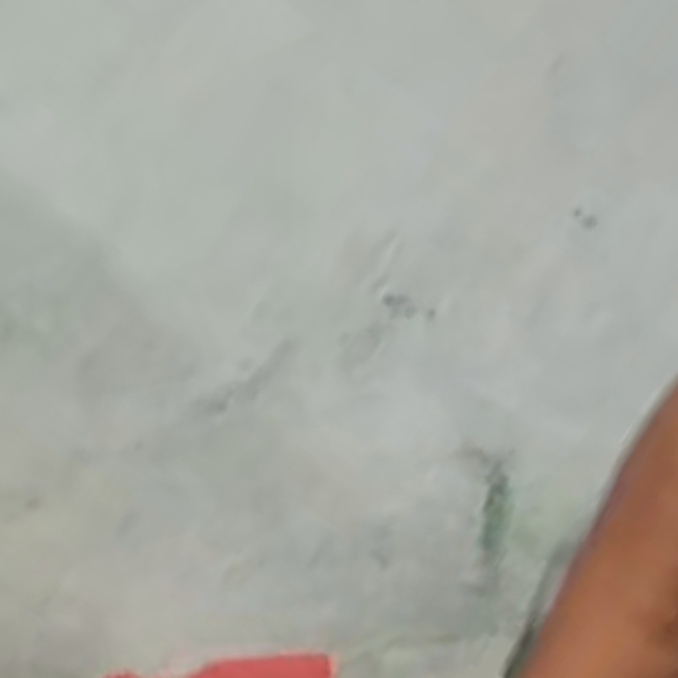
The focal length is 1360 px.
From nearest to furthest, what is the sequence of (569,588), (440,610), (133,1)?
(569,588) < (440,610) < (133,1)

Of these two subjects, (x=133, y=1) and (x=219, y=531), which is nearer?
(x=219, y=531)

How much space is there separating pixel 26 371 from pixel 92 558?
0.225 meters

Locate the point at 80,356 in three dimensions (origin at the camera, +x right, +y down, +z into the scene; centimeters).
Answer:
(-30.8, 2.2, 164.6)

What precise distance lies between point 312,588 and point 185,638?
0.149m

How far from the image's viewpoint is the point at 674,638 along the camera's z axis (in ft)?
1.340

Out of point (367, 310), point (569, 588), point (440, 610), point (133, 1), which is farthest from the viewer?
point (133, 1)

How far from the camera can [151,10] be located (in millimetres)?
1731

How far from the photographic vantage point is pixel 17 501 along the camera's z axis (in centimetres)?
153.0

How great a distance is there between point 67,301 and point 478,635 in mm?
644

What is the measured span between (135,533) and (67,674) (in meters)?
0.178

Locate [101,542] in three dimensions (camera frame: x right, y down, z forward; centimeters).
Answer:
(-24.9, 21.4, 142.5)

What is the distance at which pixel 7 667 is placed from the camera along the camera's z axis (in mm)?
1432

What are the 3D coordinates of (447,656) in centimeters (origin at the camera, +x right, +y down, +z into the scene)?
(11.5, 33.9, 142.5)

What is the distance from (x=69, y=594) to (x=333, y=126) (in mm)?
640

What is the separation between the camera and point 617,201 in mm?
1634

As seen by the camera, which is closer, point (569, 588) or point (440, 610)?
point (569, 588)

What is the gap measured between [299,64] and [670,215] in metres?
0.489

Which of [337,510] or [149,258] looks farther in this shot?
[149,258]

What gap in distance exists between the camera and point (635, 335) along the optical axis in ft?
5.168

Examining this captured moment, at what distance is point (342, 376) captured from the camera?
152.7 centimetres

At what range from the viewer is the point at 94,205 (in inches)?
66.78

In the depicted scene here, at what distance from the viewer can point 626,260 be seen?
63.45 inches
